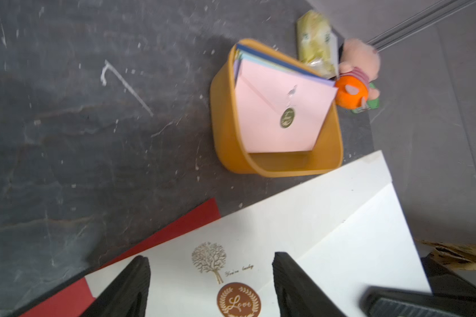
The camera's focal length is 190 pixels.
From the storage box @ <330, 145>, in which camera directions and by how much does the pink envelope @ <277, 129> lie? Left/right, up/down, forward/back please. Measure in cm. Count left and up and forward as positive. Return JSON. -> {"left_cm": 11.3, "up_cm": 2.0, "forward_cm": -5.4}
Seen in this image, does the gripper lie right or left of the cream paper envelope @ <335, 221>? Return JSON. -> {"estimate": "left"}
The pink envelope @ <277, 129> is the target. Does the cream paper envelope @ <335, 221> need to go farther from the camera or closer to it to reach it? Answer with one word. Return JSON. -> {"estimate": "farther"}
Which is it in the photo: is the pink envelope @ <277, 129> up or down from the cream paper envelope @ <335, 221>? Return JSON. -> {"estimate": "up"}
